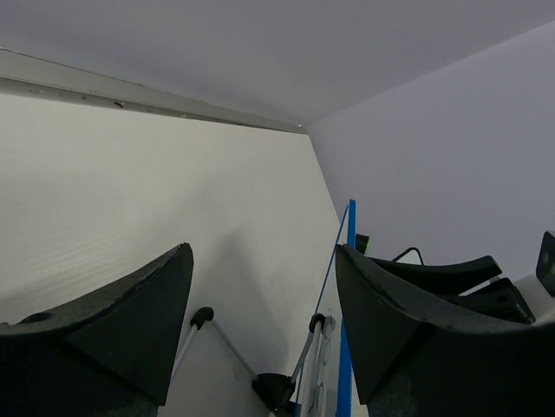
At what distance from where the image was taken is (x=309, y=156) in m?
0.81

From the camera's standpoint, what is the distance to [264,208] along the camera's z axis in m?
0.49

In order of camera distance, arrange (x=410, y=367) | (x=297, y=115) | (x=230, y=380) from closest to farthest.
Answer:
1. (x=410, y=367)
2. (x=230, y=380)
3. (x=297, y=115)

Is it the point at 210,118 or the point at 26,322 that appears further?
the point at 210,118

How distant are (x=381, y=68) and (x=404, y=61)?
47 millimetres

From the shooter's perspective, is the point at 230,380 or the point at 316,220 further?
the point at 316,220

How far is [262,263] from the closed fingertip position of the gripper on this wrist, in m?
0.28

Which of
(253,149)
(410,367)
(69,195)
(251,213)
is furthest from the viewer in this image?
(253,149)

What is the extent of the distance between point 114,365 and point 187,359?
211 mm

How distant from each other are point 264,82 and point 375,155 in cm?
46.7

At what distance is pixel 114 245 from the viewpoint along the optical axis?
23.9cm

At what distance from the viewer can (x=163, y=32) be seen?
28.6cm

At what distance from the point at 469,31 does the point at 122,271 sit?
67.9 centimetres

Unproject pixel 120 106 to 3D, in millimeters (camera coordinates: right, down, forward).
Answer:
(-145, -99, 316)

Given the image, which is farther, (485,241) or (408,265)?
(485,241)

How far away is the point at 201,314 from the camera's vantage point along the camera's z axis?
29.2cm

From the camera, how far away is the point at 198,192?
0.35 meters

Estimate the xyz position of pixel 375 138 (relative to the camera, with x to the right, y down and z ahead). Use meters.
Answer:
(0.254, -0.187, 0.863)

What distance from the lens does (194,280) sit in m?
0.30

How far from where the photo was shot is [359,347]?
4.27 inches

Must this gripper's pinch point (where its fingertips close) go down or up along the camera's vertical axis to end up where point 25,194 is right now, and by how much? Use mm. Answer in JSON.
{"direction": "up", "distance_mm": 28}

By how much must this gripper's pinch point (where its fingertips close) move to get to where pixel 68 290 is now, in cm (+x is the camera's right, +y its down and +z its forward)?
(-11.8, 2.9, 5.0)

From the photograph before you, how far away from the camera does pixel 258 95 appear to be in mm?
545

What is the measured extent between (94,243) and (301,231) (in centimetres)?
41.1

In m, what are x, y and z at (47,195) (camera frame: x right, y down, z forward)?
(-0.140, -0.010, 0.207)

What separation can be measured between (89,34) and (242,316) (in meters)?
0.28

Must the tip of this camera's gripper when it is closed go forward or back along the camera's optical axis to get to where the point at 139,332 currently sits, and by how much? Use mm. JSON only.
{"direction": "back", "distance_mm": 58}
